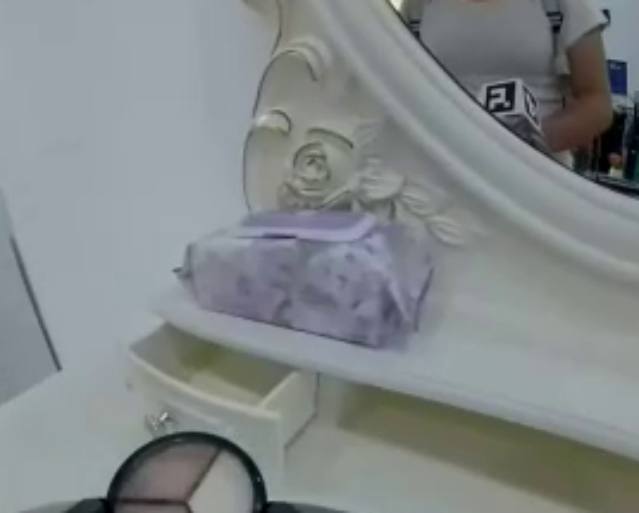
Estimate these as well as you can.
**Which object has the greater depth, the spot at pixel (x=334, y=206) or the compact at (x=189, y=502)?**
the spot at pixel (x=334, y=206)

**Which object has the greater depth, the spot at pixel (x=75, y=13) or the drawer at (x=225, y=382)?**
the spot at pixel (x=75, y=13)

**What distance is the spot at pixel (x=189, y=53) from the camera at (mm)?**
~373 millimeters

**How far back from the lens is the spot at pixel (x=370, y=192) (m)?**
~0.308 meters

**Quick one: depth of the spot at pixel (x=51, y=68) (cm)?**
~47.3 centimeters

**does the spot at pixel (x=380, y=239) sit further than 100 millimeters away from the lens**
yes

